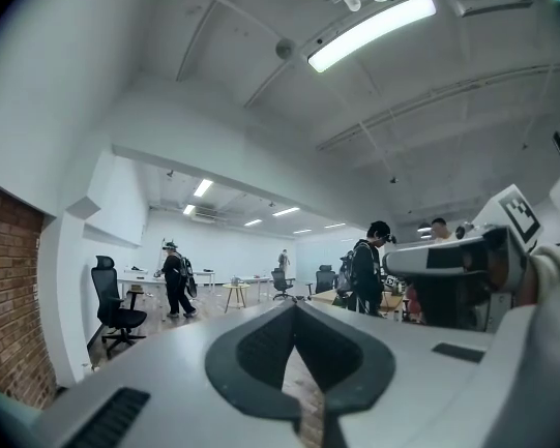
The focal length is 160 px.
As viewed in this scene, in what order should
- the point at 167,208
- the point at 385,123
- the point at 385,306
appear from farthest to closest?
the point at 167,208
the point at 385,123
the point at 385,306

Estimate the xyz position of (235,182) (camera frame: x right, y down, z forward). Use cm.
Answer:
(-51.8, -47.9, 175.9)

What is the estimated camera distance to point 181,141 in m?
1.332

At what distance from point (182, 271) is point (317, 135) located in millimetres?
3731

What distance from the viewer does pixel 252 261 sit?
19.777ft

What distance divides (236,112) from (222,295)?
17.124ft

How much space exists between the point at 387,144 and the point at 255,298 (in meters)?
5.576

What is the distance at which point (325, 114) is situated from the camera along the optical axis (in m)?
2.072

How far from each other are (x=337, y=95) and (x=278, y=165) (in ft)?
4.172

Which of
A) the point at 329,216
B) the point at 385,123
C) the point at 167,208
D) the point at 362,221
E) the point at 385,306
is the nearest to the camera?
the point at 385,306

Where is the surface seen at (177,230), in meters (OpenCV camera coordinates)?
(-3.942, 0.238, 5.494)

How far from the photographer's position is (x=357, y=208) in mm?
3690

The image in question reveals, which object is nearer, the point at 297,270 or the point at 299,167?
the point at 299,167

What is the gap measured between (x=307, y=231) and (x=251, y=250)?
2345mm

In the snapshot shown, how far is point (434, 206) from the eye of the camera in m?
5.049

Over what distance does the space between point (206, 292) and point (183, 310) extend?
2.183 meters

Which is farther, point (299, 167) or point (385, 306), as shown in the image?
point (299, 167)

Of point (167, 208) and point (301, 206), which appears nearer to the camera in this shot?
point (301, 206)

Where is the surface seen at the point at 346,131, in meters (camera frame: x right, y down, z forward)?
(1.128, -1.606, 2.340)

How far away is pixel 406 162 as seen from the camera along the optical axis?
2.973 metres

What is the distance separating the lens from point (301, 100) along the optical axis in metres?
1.877

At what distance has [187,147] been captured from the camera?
4.506 feet

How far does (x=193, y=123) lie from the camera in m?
1.408
